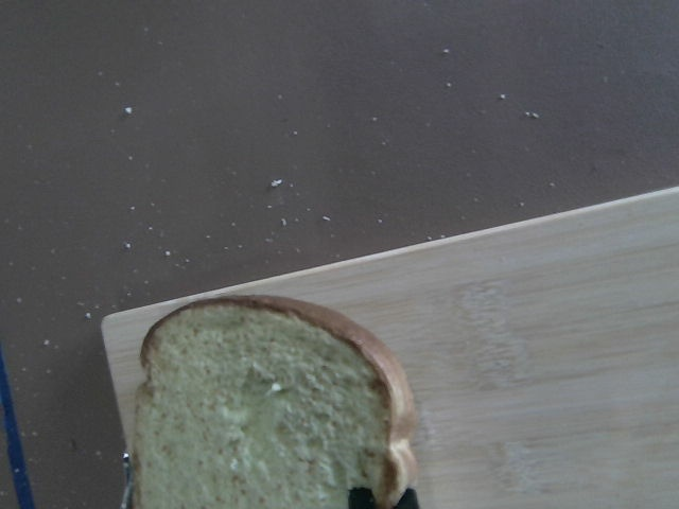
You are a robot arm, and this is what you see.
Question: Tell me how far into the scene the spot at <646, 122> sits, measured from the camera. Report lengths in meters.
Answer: Close to 0.174 m.

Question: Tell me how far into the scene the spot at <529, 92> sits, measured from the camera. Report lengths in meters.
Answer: Close to 0.184 m.

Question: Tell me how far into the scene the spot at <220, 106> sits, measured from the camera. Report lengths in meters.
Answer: Close to 0.216 m.

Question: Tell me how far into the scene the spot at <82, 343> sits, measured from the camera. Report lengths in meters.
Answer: Close to 0.239 m.

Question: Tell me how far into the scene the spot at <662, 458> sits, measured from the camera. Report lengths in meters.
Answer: Close to 0.163 m.

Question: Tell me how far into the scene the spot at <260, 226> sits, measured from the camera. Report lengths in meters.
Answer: Close to 0.213 m.

